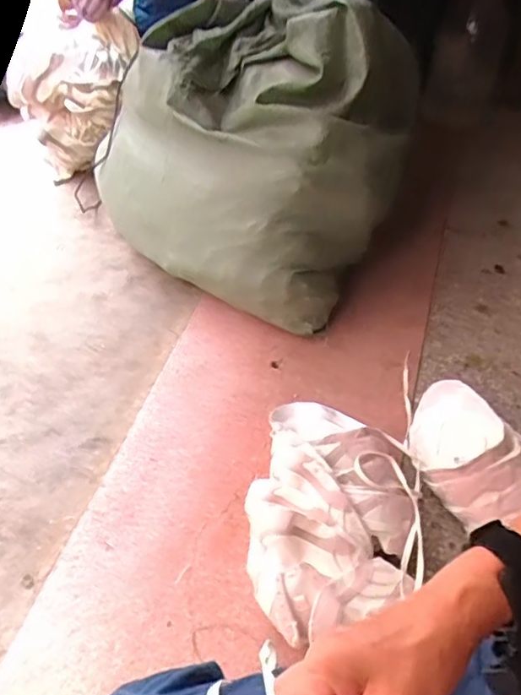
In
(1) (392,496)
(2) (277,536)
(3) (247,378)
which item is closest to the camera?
(2) (277,536)

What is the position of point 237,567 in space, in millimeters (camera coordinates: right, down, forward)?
(-36, 352, 923)

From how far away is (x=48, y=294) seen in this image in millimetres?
1460

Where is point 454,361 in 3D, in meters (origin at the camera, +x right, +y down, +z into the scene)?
(0.410, 0.028, 1.212)

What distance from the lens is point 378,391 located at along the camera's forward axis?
118.4 cm

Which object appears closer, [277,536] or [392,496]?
[277,536]

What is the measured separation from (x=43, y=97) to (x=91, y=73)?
0.14 metres

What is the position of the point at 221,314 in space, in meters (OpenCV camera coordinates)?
(-0.089, -0.076, 1.321)

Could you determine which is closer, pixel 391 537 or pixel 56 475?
pixel 391 537

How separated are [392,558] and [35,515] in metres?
0.62

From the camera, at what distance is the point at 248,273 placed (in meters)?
1.18

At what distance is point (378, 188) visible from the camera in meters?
1.25

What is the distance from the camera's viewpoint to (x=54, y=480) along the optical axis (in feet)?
3.51

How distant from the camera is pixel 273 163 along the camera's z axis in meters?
1.07

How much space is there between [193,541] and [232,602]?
0.12 meters

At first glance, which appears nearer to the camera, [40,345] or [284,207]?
[284,207]

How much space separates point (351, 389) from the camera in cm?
117.9

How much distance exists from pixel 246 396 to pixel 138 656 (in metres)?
0.50

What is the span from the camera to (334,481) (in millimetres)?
849

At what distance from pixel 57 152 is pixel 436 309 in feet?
3.72

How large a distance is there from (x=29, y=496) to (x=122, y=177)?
2.322 ft

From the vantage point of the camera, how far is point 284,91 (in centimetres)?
107.2

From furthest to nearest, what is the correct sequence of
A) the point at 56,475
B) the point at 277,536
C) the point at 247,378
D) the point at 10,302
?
the point at 10,302 → the point at 247,378 → the point at 56,475 → the point at 277,536
